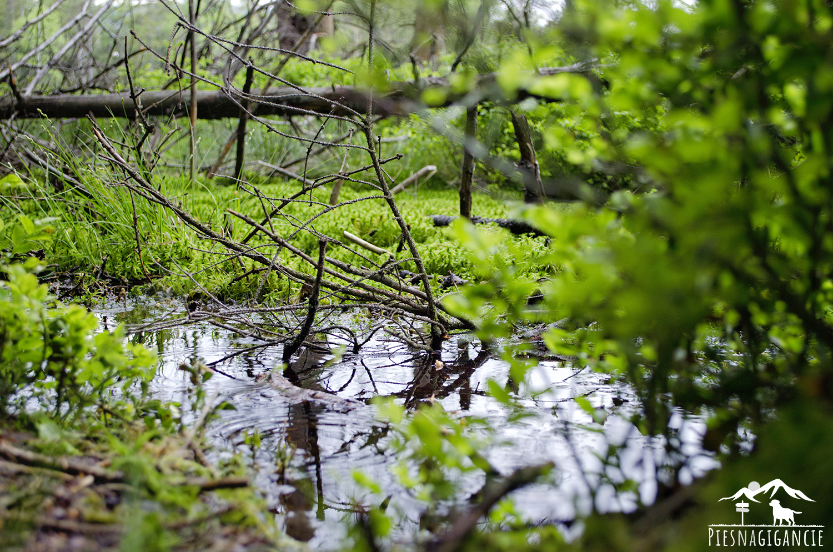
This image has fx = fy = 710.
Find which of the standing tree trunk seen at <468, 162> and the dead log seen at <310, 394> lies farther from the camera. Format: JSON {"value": "standing tree trunk"}
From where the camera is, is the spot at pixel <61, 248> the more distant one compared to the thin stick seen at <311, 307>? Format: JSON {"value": true}
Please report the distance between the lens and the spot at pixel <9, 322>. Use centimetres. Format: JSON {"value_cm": 160.1}
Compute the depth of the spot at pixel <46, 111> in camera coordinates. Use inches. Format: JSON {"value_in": 229.4}
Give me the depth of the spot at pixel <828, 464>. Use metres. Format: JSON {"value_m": 1.092}
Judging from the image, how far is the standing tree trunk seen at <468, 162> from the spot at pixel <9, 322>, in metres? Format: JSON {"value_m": 2.974}
